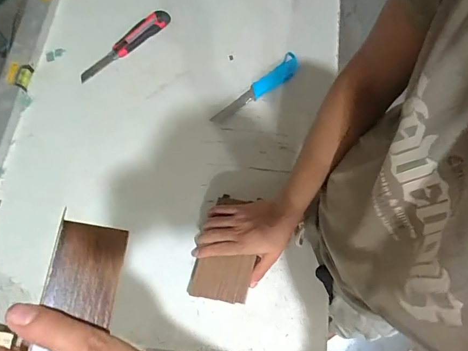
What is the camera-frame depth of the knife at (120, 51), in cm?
77.1
